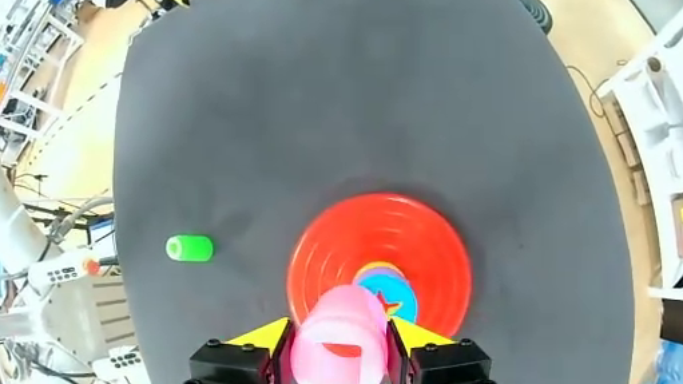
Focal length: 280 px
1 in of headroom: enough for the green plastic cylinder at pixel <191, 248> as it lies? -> No.
